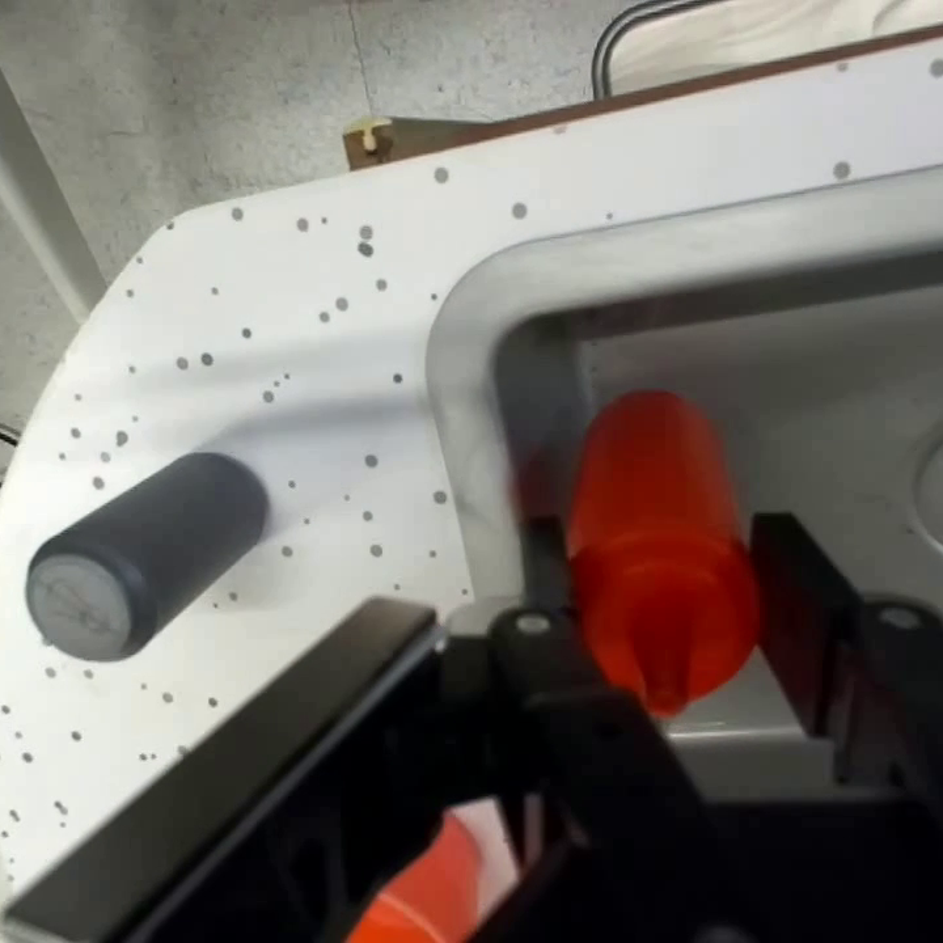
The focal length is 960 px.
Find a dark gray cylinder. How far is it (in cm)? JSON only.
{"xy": [121, 571], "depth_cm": 17.9}
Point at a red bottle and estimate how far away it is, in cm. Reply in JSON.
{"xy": [656, 552], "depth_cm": 15.7}
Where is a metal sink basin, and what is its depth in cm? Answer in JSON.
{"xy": [935, 397], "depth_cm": 25.0}
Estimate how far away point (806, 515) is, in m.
0.266
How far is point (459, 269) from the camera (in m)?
0.201
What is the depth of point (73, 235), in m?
0.716
